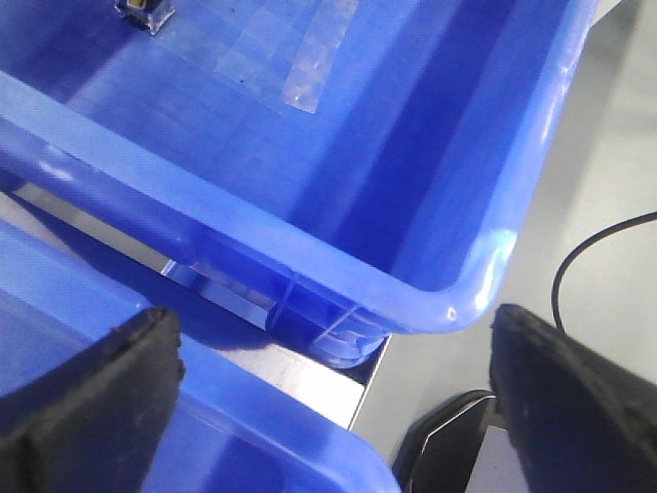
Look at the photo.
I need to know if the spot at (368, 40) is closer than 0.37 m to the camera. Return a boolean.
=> False
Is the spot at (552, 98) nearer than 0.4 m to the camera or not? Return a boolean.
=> True
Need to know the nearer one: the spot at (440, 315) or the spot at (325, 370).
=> spot at (440, 315)
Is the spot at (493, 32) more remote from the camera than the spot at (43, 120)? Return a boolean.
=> True
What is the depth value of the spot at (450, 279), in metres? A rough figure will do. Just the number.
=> 0.20
